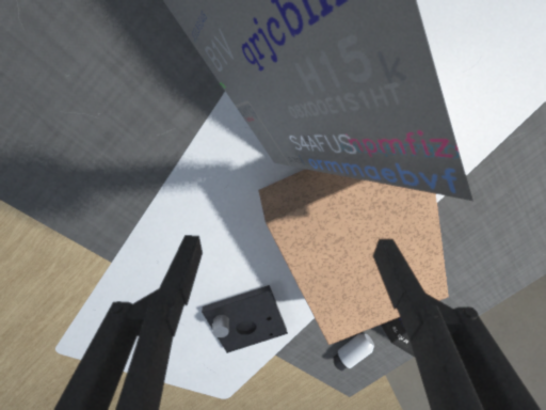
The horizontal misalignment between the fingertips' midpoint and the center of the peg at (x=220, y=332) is 15.7 centimeters.
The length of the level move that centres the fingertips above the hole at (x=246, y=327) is 16.6 centimeters.
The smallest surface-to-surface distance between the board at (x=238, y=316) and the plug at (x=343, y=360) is 7.9 centimeters.
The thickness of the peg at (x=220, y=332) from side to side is 1.6 centimeters.
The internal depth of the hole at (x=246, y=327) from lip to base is 0.5 centimeters.
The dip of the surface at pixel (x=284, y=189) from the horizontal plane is 90°.
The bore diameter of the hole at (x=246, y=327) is 2.2 centimeters.
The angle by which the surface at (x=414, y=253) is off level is 0°.
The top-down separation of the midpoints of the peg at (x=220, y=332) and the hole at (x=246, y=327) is 3.0 centimeters.
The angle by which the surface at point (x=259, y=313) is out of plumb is 90°.
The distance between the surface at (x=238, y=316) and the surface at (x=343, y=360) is 14.8 centimeters.
